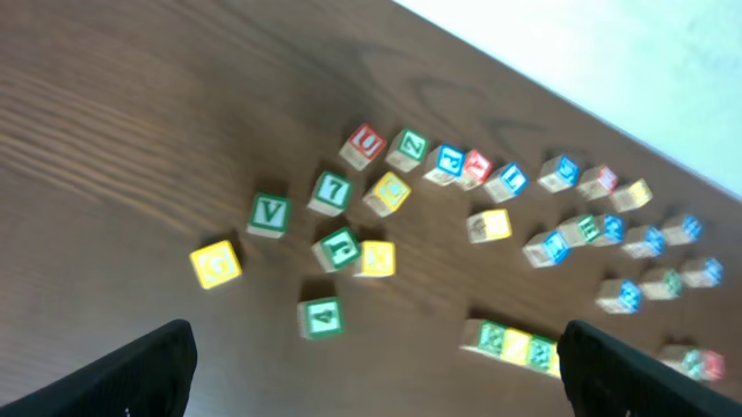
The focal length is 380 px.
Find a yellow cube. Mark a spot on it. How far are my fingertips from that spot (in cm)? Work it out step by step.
Where the fingertips would meet: pixel (369, 342), depth ≈ 9.5 cm
Yellow cube: pixel (215, 262), depth ≈ 29.7 cm
Forward = object depth - fingertip depth = 29.7 - 9.5 = 20.2 cm
Right of the fingertips ≈ -12.5 cm
Down from the fingertips ≈ 0.8 cm
Total distance = sqrt(forward^2 + right^2 + down^2) = sqrt(20.2^2 + (-12.5)^2 + 0.8^2) = 23.8 cm
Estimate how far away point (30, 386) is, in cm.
26.4
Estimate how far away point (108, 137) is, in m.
0.319
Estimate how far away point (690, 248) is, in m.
0.561
